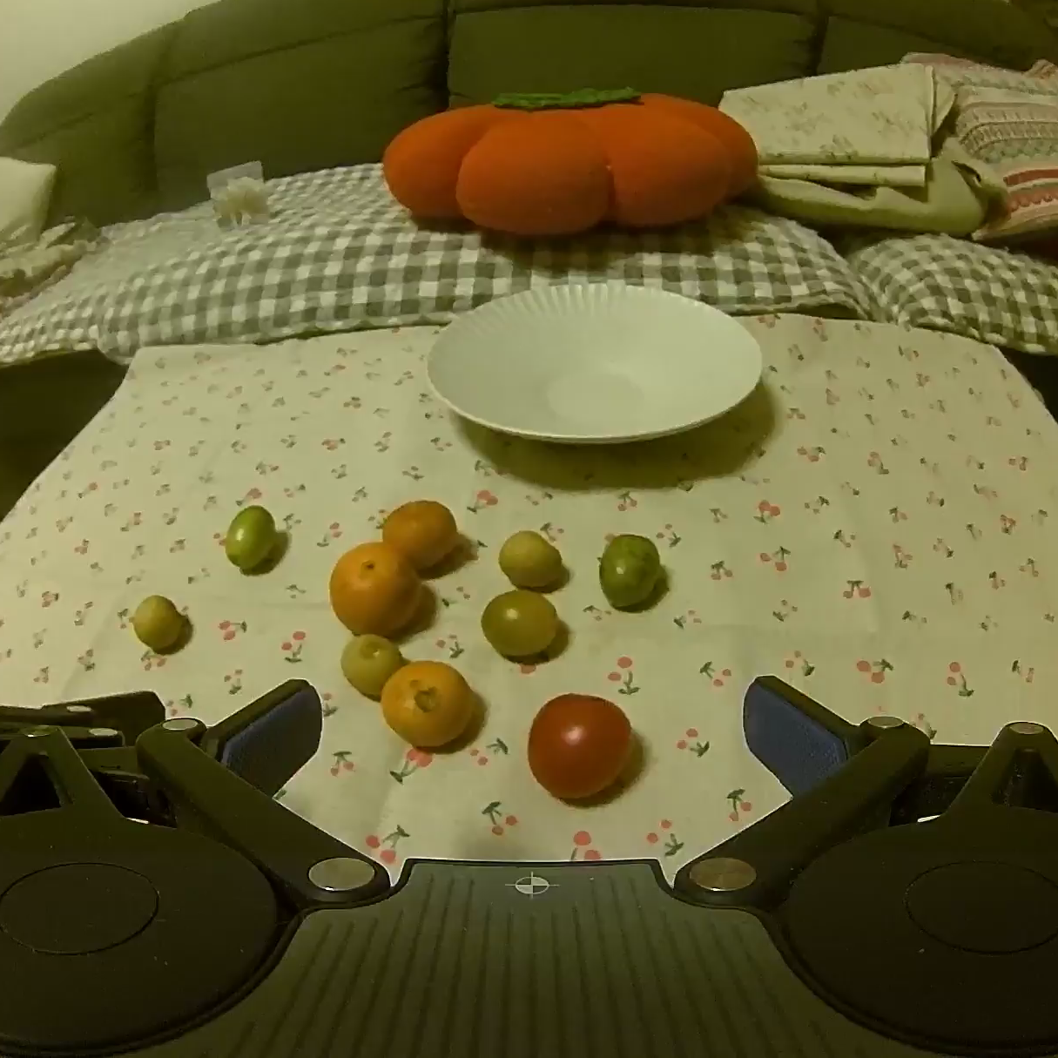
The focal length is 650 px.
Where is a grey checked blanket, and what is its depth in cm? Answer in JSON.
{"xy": [341, 258], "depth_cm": 53.1}
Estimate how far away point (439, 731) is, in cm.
23.4
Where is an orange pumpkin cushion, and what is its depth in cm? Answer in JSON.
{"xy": [515, 164], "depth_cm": 46.2}
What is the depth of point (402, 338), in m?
0.51
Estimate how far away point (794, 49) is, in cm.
72.5
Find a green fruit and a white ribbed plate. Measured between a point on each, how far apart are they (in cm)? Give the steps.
Green fruit: pixel (631, 569), depth ~ 28.4 cm
White ribbed plate: pixel (583, 364), depth ~ 45.0 cm
Difference across the image ~ 13.4 cm
Depth difference = 45.0 - 28.4 = 16.6 cm
Straight-line distance = sqrt(difference across the image**2 + depth difference**2) = sqrt(13.4**2 + 16.6**2) = 21.3 cm
